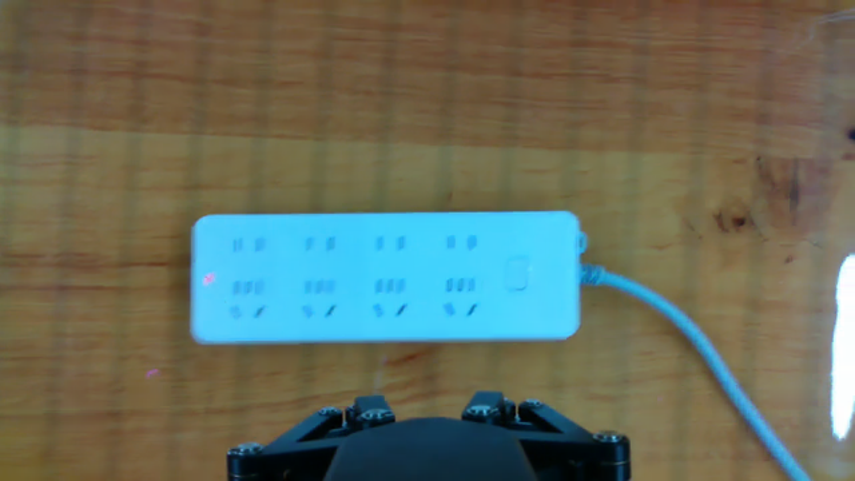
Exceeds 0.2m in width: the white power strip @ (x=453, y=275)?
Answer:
no
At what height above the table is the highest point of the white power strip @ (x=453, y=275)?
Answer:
~0.029m
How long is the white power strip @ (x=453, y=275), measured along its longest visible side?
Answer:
~0.229m
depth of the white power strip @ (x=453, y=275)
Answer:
~0.358m
